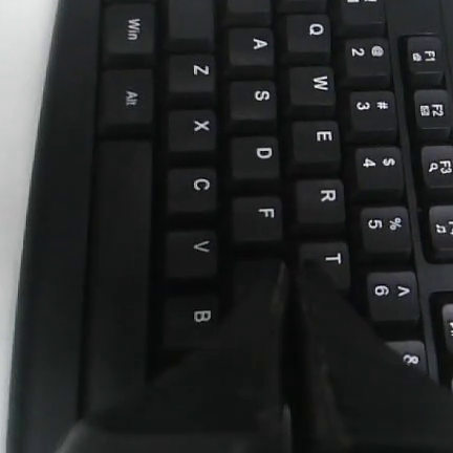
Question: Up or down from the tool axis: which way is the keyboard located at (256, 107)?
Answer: up

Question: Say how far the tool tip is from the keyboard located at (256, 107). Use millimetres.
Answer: approx 71 mm

